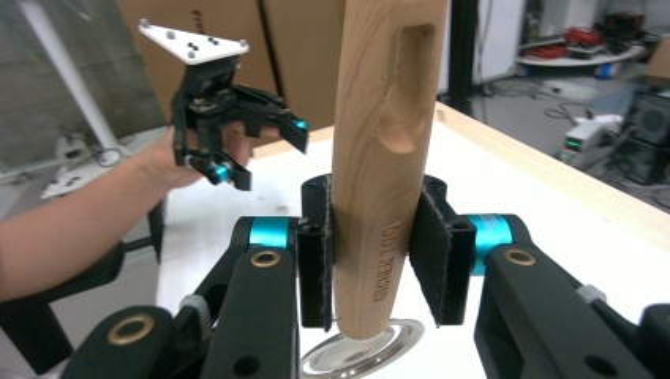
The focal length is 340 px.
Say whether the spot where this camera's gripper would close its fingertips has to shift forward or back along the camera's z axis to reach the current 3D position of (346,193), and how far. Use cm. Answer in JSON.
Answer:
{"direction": "back", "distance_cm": 2.7}

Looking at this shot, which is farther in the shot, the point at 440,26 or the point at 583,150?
the point at 583,150

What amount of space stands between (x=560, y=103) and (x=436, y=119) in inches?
75.88

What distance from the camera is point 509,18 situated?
7.459ft

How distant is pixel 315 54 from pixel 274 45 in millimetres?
216

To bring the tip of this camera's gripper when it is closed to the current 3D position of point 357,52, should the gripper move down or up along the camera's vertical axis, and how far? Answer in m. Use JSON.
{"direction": "up", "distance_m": 0.034}

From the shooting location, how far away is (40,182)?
2379 millimetres

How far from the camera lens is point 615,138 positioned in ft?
4.862

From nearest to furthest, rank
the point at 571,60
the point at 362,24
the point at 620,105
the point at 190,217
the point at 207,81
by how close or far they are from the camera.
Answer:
the point at 362,24
the point at 207,81
the point at 190,217
the point at 620,105
the point at 571,60

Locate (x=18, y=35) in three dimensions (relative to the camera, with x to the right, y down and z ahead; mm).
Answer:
(-1923, -933, 2080)

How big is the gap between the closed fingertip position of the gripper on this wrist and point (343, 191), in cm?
2.8

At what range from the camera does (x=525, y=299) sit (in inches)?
2.29

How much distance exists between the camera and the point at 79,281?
1.396 ft

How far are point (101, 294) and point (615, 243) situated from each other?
1.640 meters

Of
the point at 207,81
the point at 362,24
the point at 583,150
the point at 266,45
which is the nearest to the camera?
the point at 362,24

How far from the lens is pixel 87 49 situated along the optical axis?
7.358ft

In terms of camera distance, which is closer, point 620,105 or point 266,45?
point 266,45

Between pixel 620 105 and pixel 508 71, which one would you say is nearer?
pixel 620 105

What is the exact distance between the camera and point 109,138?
7.718 ft

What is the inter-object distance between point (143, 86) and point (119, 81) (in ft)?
0.483

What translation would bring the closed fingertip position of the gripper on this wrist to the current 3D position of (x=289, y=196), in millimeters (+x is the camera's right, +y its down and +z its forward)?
(-76, 5, 405)

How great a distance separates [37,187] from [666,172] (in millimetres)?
3499

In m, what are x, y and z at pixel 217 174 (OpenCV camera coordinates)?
(-0.102, -0.013, 0.297)

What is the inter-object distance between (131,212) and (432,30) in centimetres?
43.3

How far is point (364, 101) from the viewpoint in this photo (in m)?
0.072

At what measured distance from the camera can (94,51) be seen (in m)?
2.261

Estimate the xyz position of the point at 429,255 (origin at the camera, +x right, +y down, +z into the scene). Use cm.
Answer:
(2.4, 1.7, 8.7)
